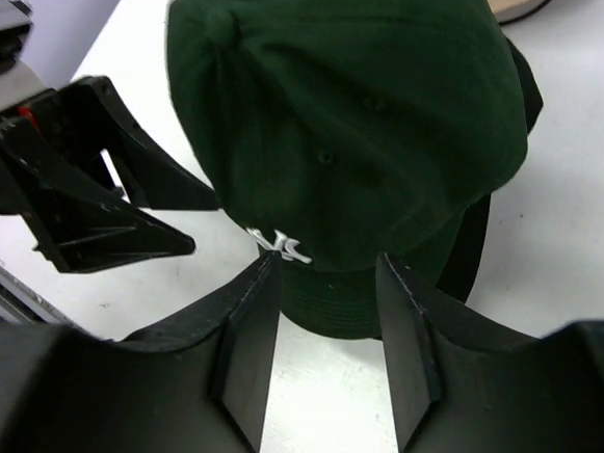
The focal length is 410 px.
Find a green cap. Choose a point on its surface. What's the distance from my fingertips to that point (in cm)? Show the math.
Where the fingertips would meet: at (321, 253), depth ≈ 14.9 cm
Green cap: at (342, 110), depth ≈ 16.2 cm
Forward = object depth − fingertip depth = 16.2 − 14.9 = 1.3 cm
Right of the fingertips ≈ 0.8 cm
Down from the fingertips ≈ -5.5 cm
Distance = √(forward² + right² + down²) = √(1.3² + 0.8² + (-5.5)²) = 5.7 cm
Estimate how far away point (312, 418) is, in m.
0.37
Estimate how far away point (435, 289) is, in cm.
10.3
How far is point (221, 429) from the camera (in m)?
0.07
